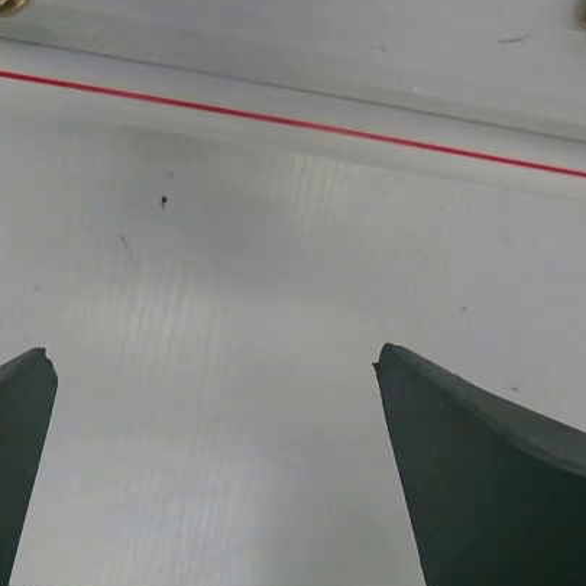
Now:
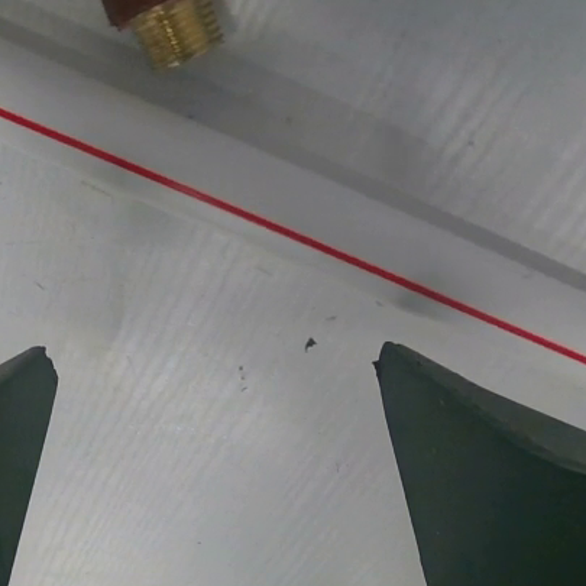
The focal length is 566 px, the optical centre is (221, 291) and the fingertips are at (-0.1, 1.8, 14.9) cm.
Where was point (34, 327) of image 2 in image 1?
out of view
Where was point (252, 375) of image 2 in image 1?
[133, 241]
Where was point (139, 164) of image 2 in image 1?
[10, 71]
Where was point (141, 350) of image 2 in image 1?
[47, 247]
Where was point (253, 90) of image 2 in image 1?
[68, 24]
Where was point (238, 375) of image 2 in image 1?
[122, 245]
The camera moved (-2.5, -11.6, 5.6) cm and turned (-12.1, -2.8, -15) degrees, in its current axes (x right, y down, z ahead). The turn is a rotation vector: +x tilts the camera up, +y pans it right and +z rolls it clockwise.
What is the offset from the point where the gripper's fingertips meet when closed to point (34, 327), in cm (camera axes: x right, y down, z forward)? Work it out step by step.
In image 1: out of view, so can't triangulate
Estimated depth ≈ 20.2 cm
Right of the camera = (x − centre x) × depth / focal length = (34 − 221) × 20.2 / 566 = -6.7 cm
Down from the camera = (y − centre y) × depth / focal length = (327 − 291) × 20.2 / 566 = 1.3 cm
Offset = (right, down, depth) − fingertips = (-6.7, 1.3, 20.2) − (-0.1, 1.8, 14.9) = (-6.6, -0.5, 5.3) cm
Would closing now pinch that exact spot? no
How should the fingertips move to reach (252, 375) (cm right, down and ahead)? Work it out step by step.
In image 1: (133, 241)
Lens distortion: small
With the camera's turn undone = (133, 241) rotated by (12.1, 2.8, 15) degrees = (190, 100)
Parallax in y = 100 − 375 = -275 px
Pixels from centre = 100 − 291 = -191 px
Depth = (focal length × move down − pixels from centre × move ahead) / parallax = (566 × (-11.6) − (-191) × 5.6) / (-275) = (-6565.6 − (-1069.6)) / (-275) = -5496 / (-275) = 20.0 cm
Right of the camera = (x − centre x) × depth / focal length = (252 − 221) × 20.0 / 566 = 1.1 cm
Down from the camera = (y − centre y) × depth / focal length = (375 − 291) × 20.0 / 566 = 3.0 cm
Offset = (right, down, depth) − fingertips = (1.1, 3.0, 20.0) − (-0.1, 1.8, 14.9) = (1.2, 1.2, 5.1) cm
Would closing now pinch that exact spot? no
